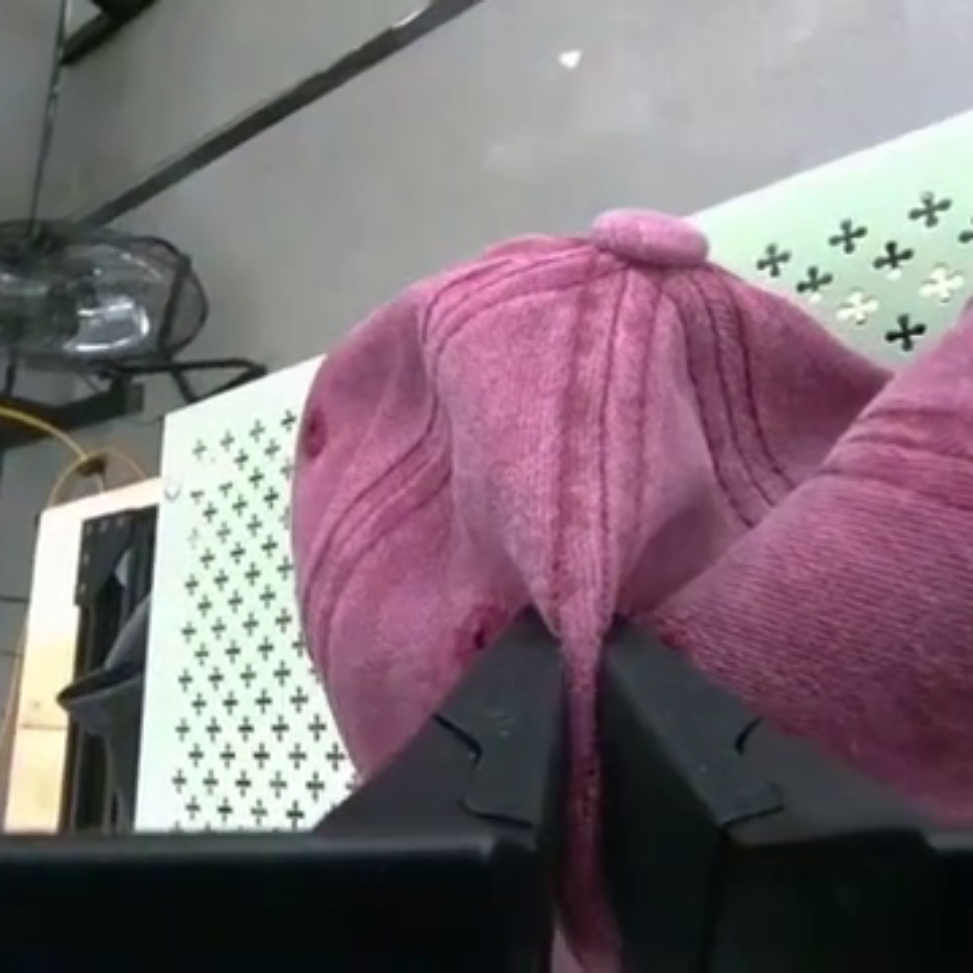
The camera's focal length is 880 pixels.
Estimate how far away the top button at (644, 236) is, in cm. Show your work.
Real size ≈ 1.7 cm
Endpoints: (595, 224), (705, 252)
Size in the image = √((705 - 595)² + (252 - 224)²) = 114 px
Depth = focal length · real size / size in the image = 880 · 1.7 / 114 = 13.1 cm
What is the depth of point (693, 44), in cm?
144.1
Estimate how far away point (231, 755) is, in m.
0.262
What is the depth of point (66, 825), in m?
0.565
